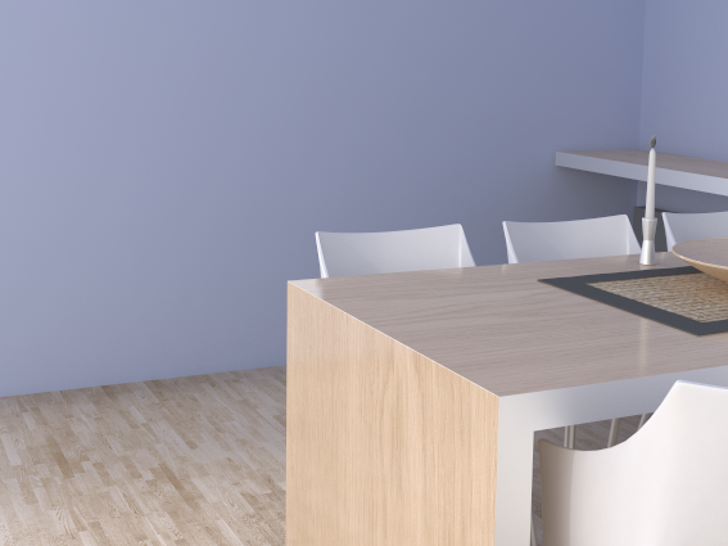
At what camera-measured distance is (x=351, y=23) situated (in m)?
4.51

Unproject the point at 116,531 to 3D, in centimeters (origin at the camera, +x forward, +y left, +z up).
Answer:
(311, 65, -68)

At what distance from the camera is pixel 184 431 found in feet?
12.7

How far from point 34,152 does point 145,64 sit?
20.0 inches

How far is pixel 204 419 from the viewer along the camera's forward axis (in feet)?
13.1

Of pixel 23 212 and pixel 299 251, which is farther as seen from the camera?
pixel 299 251

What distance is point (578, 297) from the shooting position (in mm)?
2603

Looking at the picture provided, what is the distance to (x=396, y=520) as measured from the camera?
227 cm

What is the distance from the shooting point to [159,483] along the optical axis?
11.2 feet

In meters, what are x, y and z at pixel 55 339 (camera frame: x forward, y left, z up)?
(4.28, 1.12, -0.24)

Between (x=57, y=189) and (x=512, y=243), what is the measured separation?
180cm

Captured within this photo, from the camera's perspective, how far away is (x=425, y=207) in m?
4.80

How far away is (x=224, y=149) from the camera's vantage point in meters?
4.40

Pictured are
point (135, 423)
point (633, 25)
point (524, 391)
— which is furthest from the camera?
point (633, 25)

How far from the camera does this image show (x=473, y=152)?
15.9 feet

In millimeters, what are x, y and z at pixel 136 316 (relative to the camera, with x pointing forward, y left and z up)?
(4388, 854, -161)

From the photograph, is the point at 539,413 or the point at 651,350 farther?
the point at 651,350

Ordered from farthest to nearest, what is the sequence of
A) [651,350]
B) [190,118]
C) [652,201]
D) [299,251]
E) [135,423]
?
[299,251] > [190,118] > [135,423] > [652,201] > [651,350]

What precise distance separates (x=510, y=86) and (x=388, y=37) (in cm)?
62

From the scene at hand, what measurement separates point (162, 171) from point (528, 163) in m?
1.62

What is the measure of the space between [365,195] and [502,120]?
71 cm

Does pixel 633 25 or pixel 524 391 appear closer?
pixel 524 391

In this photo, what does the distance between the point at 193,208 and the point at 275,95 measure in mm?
541
